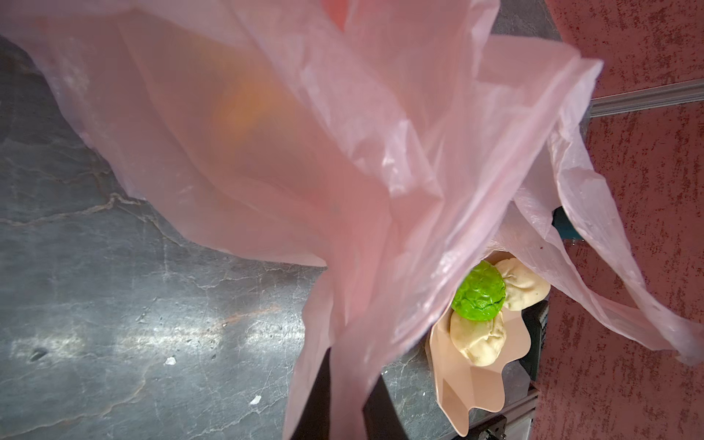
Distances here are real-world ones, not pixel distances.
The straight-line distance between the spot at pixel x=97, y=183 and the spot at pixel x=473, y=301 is 35.2 cm.
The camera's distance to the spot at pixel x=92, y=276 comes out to 14.8 cm.
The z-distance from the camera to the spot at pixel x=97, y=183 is 14.4 cm.
